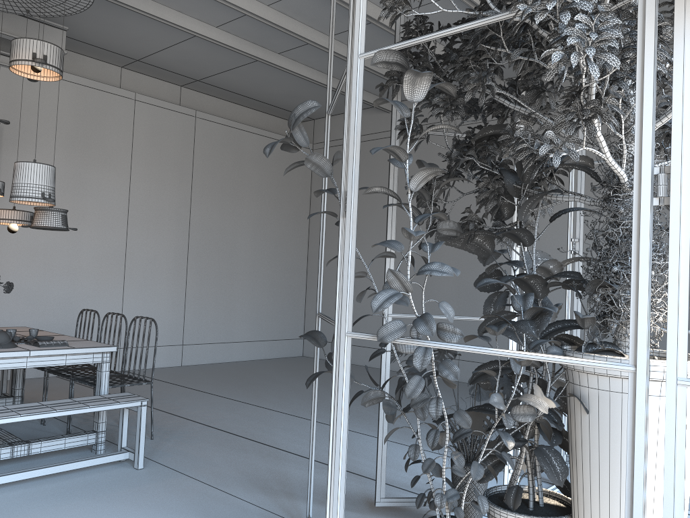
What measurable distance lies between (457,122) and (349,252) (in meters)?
7.05

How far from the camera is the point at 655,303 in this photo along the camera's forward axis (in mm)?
2445

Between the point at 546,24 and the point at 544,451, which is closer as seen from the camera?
the point at 546,24

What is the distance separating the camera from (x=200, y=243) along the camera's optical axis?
30.1 ft

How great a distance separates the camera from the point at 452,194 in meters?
8.92

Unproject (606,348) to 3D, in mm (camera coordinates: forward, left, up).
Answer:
(2484, -1085, -371)

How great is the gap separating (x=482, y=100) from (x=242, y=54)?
18.7ft

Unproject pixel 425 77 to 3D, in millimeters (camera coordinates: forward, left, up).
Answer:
(1972, -266, 599)

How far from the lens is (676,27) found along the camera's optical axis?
64.2 inches

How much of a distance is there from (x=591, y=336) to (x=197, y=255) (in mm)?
7410

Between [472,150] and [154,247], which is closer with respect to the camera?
[472,150]

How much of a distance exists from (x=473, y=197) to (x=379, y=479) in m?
5.90

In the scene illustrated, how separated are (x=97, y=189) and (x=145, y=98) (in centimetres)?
152

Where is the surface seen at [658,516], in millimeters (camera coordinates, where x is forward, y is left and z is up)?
(2319, -1217, -1000)

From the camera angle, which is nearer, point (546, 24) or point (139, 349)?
point (546, 24)

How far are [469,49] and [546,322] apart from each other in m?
1.26

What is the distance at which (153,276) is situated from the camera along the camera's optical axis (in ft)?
28.2

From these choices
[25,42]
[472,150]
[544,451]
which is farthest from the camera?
[25,42]

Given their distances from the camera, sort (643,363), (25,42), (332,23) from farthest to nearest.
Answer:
(25,42) → (332,23) → (643,363)

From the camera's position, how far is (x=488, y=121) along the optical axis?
338 inches

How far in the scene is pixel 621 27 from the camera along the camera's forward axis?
195cm

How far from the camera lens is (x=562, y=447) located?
286cm

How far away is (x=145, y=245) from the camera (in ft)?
27.8
